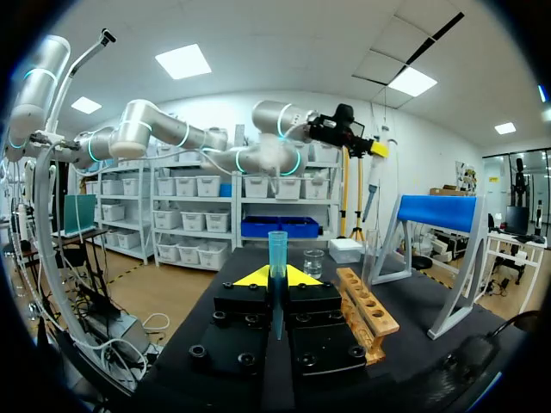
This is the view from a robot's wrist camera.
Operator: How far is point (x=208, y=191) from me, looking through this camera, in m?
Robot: 1.939
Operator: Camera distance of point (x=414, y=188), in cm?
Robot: 252.7
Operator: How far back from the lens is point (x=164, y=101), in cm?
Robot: 238.5
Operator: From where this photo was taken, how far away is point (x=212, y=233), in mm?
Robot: 2002
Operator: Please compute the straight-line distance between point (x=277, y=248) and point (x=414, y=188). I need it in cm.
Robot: 339.1
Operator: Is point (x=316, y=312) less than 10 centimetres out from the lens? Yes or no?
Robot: yes
